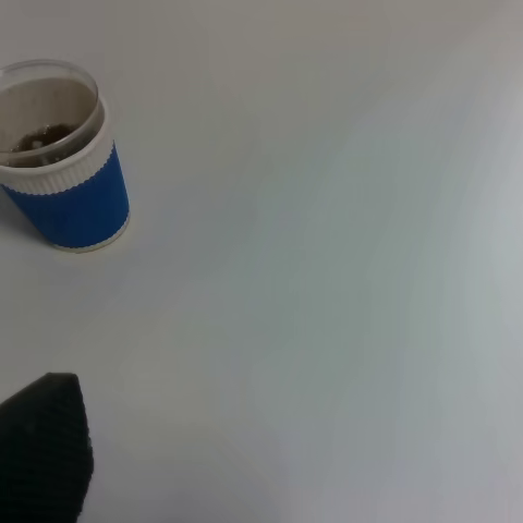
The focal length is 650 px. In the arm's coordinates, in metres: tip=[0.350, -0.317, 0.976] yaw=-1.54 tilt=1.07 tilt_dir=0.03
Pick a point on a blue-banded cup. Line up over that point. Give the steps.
Blue-banded cup: at (59, 153)
Where the gripper would land: below the image
Offset right in the image ≈ -0.153 m
Offset up in the image ≈ 0.213 m
Image right, in the arm's axes = (cos(yaw), sin(yaw)) = (cos(-1.54), sin(-1.54)) = (0.031, -1.000)
Image up, in the arm's axes = (-sin(yaw), cos(yaw)) = (1.000, 0.031)
Move = offset right × image right + offset up × image up = -0.153 × (0.031, -1.000) + 0.213 × (1.000, 0.031) = (0.208, 0.160) m
Goal = tip + move = (0.350, -0.317) + (0.208, 0.160) = (0.558, -0.157) m
Length of the move = √(0.208² + 0.160²) = 0.262 m
Lined up before moving (within 0.02 m)? 0.262 ≥ 0.02, so no
